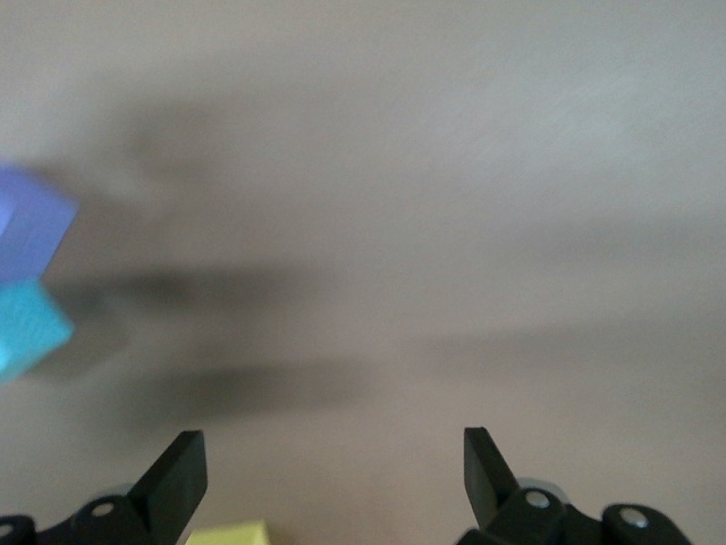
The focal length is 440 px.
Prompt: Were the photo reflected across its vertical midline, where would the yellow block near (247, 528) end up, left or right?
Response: right

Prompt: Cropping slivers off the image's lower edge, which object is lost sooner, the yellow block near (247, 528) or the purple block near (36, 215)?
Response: the yellow block

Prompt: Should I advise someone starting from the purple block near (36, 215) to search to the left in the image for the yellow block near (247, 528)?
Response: no

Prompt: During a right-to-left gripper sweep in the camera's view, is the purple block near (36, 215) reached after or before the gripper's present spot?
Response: after

